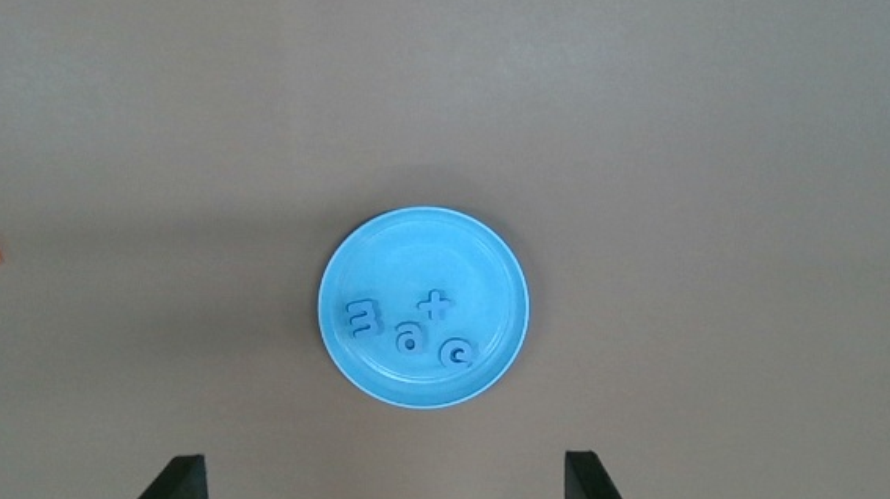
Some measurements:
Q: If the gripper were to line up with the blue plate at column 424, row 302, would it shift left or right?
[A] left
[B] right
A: B
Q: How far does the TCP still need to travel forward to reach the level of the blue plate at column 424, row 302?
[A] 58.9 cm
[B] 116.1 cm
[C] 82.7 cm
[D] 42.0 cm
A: D
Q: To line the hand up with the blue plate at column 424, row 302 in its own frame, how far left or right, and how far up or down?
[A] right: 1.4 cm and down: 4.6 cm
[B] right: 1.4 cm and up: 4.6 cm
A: A
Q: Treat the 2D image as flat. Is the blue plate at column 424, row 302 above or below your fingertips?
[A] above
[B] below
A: A
